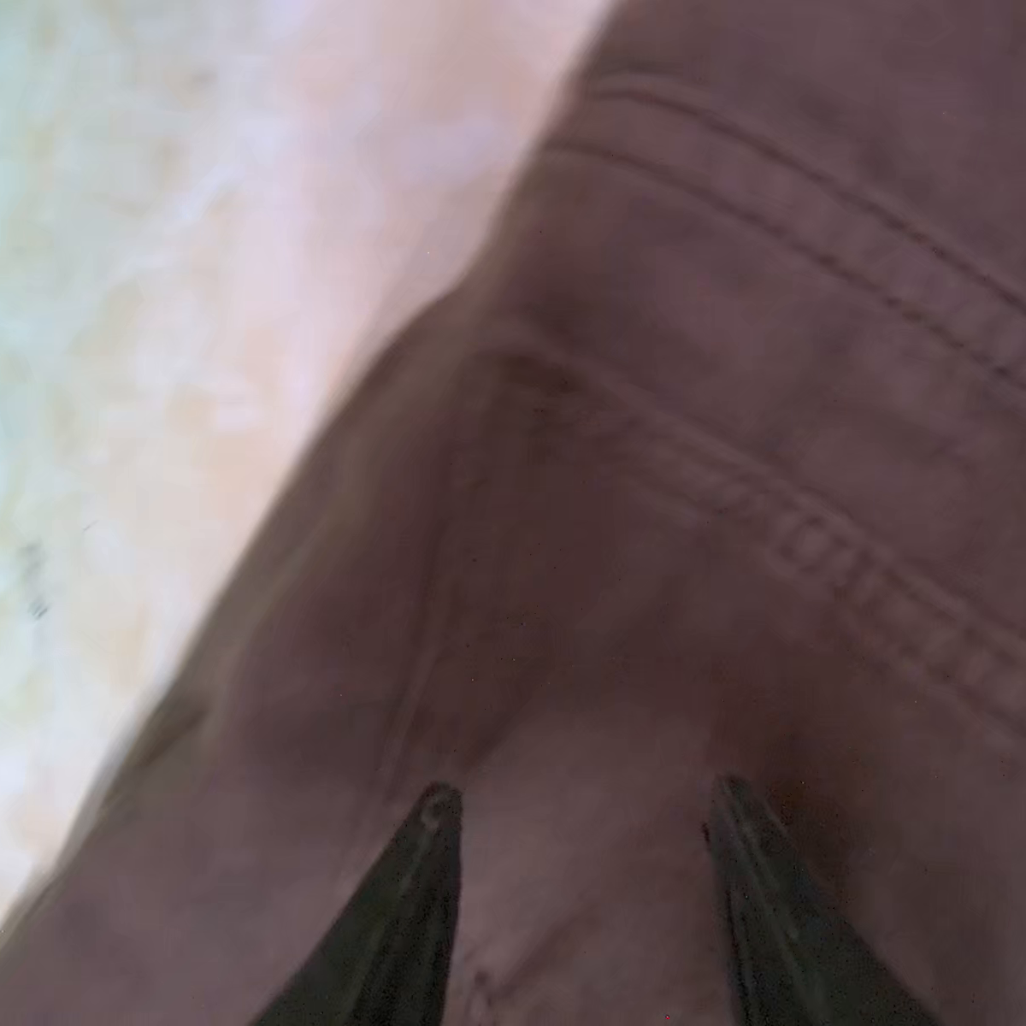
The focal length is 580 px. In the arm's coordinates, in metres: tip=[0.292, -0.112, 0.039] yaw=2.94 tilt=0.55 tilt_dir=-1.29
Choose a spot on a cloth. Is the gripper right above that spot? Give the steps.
Cloth: at (861, 472)
Where the gripper would land: (605, 785)
Gap right in the image ≈ 0.044 m
Gap up in the image ≈ 0.057 m
Image right, in the arm's axes = (cos(yaw), sin(yaw)) = (cos(2.94), sin(2.94)) = (-0.980, 0.200)
Image up, in the arm's axes = (-sin(yaw), cos(yaw)) = (-0.200, -0.980)
Move = gap right * image right + gap up * image up = 0.044 * (-0.980, 0.200) + 0.057 * (-0.200, -0.980) = (-0.055, -0.047) m
Goal = tip + move = (0.292, -0.112) + (-0.055, -0.047) = (0.237, -0.159) m
Length of the move = sqrt((-0.055)^2 + (-0.047)^2) = 0.072 m
Lined up (within 0.02 m)? 0.072 >= 0.02, so no
